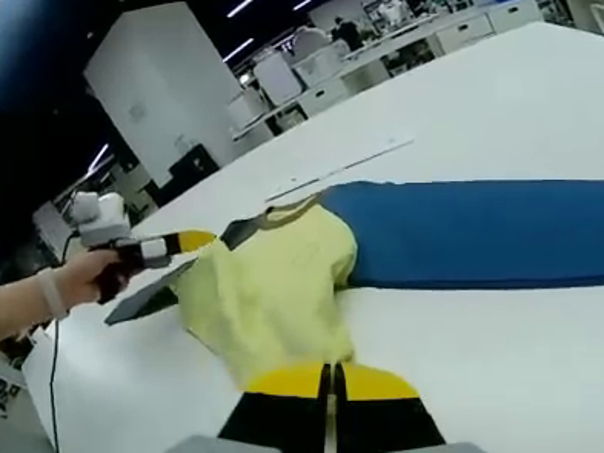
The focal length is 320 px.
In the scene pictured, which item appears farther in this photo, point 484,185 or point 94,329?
point 94,329

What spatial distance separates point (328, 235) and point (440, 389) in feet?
0.724

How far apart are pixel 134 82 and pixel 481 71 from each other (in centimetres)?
313.2

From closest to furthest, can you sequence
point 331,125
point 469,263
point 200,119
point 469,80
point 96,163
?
point 469,263
point 469,80
point 331,125
point 200,119
point 96,163

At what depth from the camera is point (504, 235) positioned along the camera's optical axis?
200 millimetres

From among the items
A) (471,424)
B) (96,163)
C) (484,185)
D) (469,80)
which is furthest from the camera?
(96,163)

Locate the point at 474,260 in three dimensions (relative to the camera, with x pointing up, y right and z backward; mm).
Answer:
(-25, 120, -203)

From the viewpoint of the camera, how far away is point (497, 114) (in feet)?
1.147

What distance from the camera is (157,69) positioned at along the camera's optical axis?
253.1 centimetres

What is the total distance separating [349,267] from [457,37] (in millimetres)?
2191

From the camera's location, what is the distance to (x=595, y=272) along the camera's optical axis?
128mm

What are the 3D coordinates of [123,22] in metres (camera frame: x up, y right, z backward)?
(1.934, -1.785, -2.331)

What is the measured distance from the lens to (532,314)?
0.144 metres

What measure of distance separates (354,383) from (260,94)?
2.798m

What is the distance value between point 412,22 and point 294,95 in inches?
139.14

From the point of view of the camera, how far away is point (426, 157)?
0.373 m

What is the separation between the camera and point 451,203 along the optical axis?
10.60 inches

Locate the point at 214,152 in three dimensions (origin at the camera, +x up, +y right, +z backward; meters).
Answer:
(0.668, -0.812, -2.856)

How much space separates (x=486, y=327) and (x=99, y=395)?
0.499 m

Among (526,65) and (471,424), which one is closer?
(471,424)

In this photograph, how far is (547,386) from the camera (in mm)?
108

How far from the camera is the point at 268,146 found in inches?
44.49

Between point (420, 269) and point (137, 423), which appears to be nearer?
point (420, 269)
